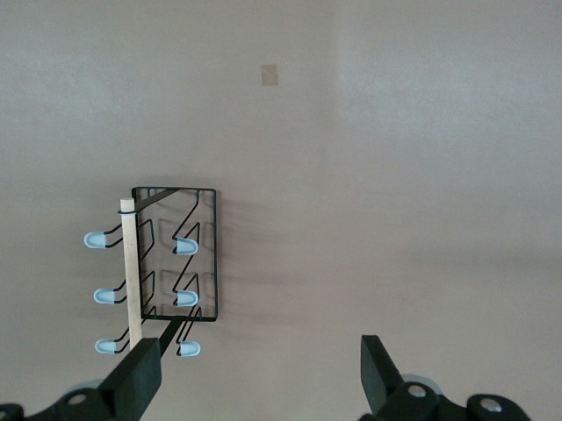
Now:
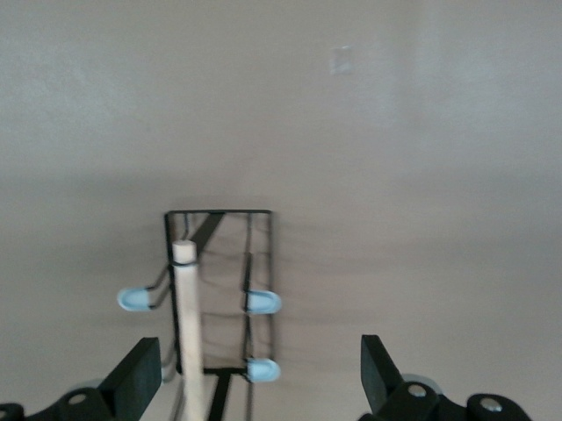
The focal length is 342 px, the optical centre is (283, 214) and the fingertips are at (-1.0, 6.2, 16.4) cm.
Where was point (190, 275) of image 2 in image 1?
[131, 221]
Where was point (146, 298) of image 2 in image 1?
[104, 240]
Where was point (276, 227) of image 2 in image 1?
[219, 203]
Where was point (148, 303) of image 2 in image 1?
[105, 243]
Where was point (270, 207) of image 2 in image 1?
[214, 187]
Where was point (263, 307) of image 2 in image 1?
[188, 250]
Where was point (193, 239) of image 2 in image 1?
[143, 201]
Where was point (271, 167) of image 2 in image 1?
[216, 155]
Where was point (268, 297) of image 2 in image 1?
[191, 243]
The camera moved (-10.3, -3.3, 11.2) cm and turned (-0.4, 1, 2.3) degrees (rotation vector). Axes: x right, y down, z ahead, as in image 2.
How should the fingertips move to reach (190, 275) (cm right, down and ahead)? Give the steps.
In image 1: (131, 221)
Lens distortion: small
Corrected for the turn = (131, 221) rotated by (0.4, -1, -2.3) degrees = (124, 225)
Parallax in x = 124 - 190 = -66 px
Pixels from centre = 124 - 283 = -159 px
Depth = (focal length * move right - pixels from centre * move ahead) / parallax = (342 * (-10.3) - (-159) * 11.2) / (-66) = (-3522.6 - (-1780.8)) / (-66) = -1741.8 / (-66) = 26.4 cm
Right of the camera = (x - centre x) * depth / focal length = (190 - 283) * 26.4 / 342 = -7.2 cm
Down from the camera = (y - centre y) * depth / focal length = (275 - 214) * 26.4 / 342 = 4.7 cm
Offset = (right, down, depth) - fingertips = (-7.2, 4.7, 26.4) - (-1.0, 6.2, 16.4) = (-6.2, -1.5, 10.0) cm
Between the fingers? no
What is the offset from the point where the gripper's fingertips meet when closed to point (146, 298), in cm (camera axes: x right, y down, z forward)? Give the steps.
In image 1: (104, 240)
Lens distortion: small
Corrected for the turn = (104, 240) rotated by (0.4, -1, -2.3) degrees = (98, 245)
Parallax in y = 245 - 298 = -53 px
Pixels from centre = 245 - 214 = 31 px
Depth = (focal length * move down - pixels from centre * move ahead) / parallax = (342 * (-3.3) - 31 * 11.2) / (-53) = (-1128.6 - 347.2) / (-53) = -1475.8 / (-53) = 27.8 cm
Right of the camera = (x - centre x) * depth / focal length = (146 - 283) * 27.8 / 342 = -11.1 cm
Down from the camera = (y - centre y) * depth / focal length = (298 - 214) * 27.8 / 342 = 6.8 cm
Offset = (right, down, depth) - fingertips = (-11.1, 6.8, 27.8) - (-1.0, 6.2, 16.4) = (-10.1, 0.6, 11.4) cm
Between the fingers? no
